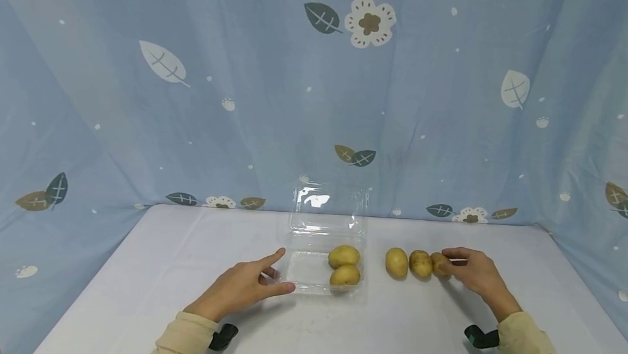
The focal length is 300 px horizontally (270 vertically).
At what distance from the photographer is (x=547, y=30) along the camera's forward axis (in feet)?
1.497

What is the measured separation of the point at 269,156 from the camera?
0.647 meters

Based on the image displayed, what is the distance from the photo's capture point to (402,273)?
59.4 cm

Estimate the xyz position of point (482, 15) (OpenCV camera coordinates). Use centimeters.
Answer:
(26.8, -28.6, 44.7)

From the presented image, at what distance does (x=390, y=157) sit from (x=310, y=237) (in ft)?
0.881

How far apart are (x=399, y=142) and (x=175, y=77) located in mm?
430

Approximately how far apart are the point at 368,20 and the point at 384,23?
25mm

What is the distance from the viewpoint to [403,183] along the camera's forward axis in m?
0.669

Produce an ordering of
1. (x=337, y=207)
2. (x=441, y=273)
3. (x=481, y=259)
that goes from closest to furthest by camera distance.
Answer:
(x=481, y=259)
(x=441, y=273)
(x=337, y=207)

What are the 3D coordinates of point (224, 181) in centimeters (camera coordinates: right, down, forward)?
(-19.9, 1.1, 69.7)

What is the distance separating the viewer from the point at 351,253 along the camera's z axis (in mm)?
602

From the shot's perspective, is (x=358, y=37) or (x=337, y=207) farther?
(x=337, y=207)

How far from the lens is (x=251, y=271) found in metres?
0.498

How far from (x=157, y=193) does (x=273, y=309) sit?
0.401 meters

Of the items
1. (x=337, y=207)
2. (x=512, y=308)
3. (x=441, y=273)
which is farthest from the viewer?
(x=337, y=207)

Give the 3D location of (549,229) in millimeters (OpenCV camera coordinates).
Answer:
(603, 150, 701)

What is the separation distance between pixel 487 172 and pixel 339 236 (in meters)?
0.374

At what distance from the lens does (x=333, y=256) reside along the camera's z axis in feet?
2.006

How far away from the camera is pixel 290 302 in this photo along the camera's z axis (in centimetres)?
55.7

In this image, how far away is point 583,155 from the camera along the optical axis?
1.835 ft

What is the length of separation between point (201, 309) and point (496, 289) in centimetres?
46.1

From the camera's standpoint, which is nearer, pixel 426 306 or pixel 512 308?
pixel 512 308

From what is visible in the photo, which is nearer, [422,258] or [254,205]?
[422,258]
